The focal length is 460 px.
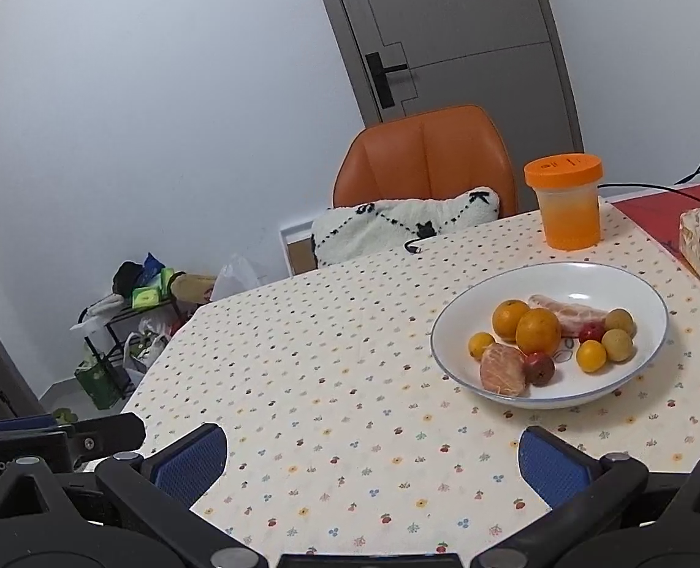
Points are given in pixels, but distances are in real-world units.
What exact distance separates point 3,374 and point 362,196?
2.569m

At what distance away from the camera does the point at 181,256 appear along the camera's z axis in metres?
2.087

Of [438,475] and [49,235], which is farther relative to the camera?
[49,235]

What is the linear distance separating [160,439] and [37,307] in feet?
8.012

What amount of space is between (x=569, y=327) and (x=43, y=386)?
10.327 ft

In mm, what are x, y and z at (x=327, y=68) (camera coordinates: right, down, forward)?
(-97, -878, 1723)

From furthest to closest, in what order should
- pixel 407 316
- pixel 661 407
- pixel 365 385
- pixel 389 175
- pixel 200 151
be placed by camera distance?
pixel 200 151, pixel 389 175, pixel 407 316, pixel 365 385, pixel 661 407

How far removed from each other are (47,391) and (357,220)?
8.603 ft

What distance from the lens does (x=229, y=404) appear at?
1.557 ft

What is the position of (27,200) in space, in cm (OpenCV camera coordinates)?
(-173.6, -48.4, 199.2)

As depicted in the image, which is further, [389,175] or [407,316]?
[389,175]

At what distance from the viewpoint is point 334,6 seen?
5.246ft

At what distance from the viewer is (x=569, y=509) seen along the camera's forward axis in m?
0.064

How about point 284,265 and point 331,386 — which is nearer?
point 331,386

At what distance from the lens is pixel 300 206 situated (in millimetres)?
1966

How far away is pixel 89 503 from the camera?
73 millimetres

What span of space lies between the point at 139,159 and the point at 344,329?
1.787 m

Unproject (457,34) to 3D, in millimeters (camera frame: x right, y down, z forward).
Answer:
(417, -1012, 1615)

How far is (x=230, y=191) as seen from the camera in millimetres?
1953

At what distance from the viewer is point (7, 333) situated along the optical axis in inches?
92.65

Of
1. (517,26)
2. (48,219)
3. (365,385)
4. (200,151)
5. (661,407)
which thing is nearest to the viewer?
(661,407)

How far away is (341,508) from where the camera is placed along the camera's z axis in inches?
11.78

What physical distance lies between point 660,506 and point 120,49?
2.259 meters
